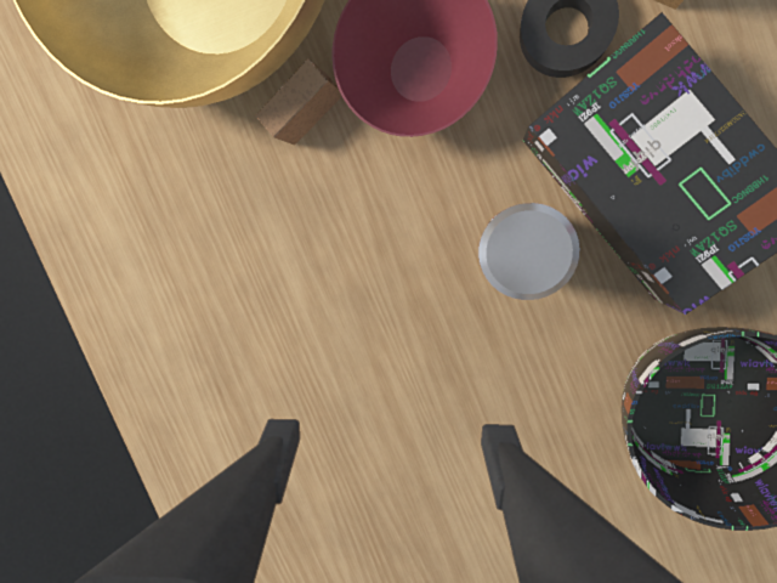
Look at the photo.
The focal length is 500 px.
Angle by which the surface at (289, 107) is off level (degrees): 1 degree
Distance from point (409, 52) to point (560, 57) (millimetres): 113 millimeters
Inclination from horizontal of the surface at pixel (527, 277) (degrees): 0 degrees
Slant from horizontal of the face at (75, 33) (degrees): 62 degrees
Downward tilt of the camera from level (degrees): 76 degrees
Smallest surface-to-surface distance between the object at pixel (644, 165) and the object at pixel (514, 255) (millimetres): 25 millimeters
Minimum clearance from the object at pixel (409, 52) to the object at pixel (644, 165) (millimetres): 39 millimeters
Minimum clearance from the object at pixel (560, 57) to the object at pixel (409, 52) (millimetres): 31 millimeters
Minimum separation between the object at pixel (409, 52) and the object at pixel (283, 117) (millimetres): 10 millimeters
